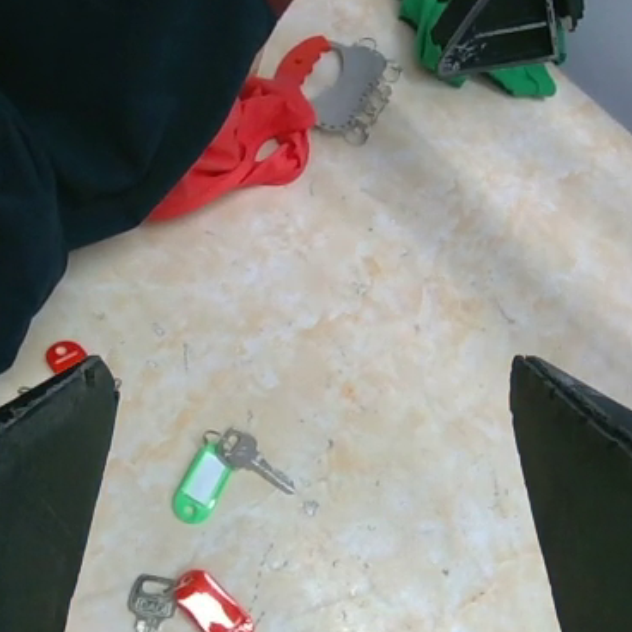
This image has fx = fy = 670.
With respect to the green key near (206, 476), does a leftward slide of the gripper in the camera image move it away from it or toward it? Toward it.
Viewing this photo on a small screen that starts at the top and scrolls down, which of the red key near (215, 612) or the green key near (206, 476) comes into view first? The green key.
